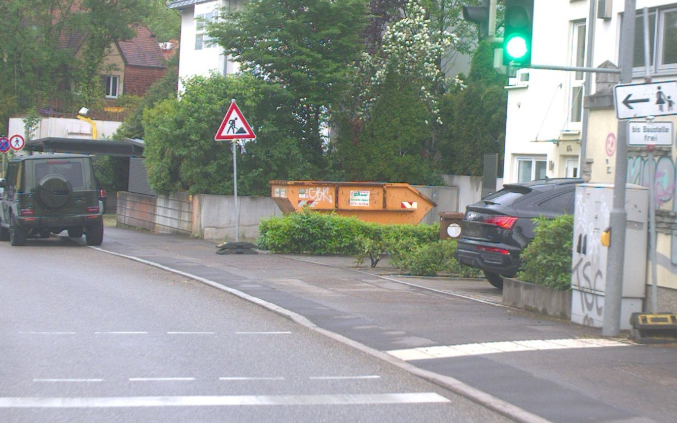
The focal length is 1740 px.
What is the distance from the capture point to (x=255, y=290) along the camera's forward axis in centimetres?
2340

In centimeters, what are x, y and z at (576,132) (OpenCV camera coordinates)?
(504, -166, 3682)

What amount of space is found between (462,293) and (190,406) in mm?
11671

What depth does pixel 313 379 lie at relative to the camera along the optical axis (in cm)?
1362

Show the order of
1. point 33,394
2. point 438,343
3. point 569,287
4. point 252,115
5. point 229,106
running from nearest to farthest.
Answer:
point 33,394 → point 438,343 → point 569,287 → point 252,115 → point 229,106

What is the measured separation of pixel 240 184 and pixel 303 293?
1853 cm

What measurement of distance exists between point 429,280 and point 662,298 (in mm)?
9358

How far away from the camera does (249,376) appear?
46.0 feet

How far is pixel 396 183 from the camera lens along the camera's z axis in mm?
38878

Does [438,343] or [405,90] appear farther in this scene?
[405,90]

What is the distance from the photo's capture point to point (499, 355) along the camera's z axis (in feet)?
49.4

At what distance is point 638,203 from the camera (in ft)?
53.2

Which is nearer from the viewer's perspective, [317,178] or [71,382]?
[71,382]

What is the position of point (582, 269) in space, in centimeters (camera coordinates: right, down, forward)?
(280, 66, 1988)

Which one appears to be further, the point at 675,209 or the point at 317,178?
the point at 317,178

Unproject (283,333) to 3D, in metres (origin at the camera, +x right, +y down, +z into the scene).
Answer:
(-0.56, 1.24, 17.77)

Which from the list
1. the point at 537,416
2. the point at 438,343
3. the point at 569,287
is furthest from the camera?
the point at 569,287

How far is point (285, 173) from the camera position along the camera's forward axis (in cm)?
4188

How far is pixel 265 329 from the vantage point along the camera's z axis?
60.2ft

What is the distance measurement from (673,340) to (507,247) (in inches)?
319

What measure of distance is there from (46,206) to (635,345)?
23.4m

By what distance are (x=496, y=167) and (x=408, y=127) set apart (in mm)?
2488

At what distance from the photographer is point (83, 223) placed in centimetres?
3795
